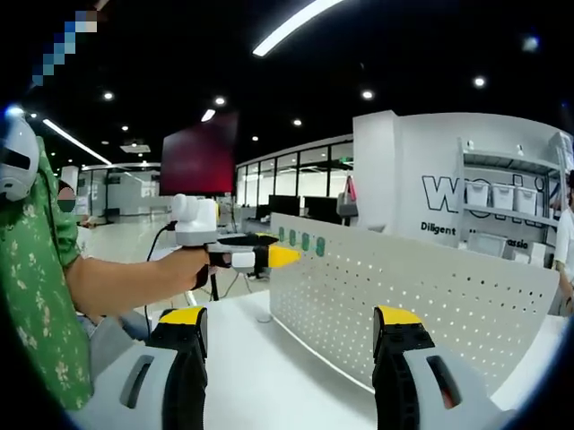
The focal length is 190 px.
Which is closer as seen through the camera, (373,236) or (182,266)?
(182,266)

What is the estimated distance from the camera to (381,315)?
0.092 meters

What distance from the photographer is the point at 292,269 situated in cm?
50.4

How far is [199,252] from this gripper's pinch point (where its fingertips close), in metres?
0.183

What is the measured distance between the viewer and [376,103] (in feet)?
8.253

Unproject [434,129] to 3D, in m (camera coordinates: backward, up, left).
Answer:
(-1.819, 1.285, -2.003)

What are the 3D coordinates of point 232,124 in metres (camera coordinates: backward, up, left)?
(-0.650, 0.385, 0.225)

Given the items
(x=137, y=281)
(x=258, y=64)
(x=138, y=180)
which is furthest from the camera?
(x=138, y=180)

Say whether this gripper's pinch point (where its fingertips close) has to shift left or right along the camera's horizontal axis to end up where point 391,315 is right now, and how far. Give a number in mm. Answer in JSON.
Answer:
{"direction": "right", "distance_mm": 47}

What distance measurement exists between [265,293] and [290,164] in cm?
461.5

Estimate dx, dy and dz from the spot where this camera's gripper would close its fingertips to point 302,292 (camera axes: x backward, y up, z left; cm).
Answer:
(-34.6, -13.0, -2.2)

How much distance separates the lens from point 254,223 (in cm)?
299.6

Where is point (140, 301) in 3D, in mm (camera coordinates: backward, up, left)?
(-192, -116, 217)

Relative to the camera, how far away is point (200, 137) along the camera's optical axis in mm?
730

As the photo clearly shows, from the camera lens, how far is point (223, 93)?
8.331ft

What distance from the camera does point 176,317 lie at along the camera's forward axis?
0.272 ft

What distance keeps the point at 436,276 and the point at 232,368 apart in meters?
0.488

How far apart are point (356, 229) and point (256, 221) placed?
8.946ft

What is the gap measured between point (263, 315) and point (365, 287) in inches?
17.25

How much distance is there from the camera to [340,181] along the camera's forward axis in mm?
3827

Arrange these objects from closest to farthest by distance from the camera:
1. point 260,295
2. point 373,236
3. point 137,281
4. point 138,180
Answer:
point 137,281 < point 373,236 < point 260,295 < point 138,180

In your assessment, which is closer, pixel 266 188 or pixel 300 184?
pixel 300 184

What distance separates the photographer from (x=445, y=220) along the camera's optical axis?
1859 mm

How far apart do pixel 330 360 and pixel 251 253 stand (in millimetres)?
377

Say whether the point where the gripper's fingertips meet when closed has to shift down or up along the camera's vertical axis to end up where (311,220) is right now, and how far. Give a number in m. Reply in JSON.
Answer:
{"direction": "up", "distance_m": 0.058}

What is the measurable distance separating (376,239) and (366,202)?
2485 millimetres

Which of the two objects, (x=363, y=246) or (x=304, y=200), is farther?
(x=304, y=200)
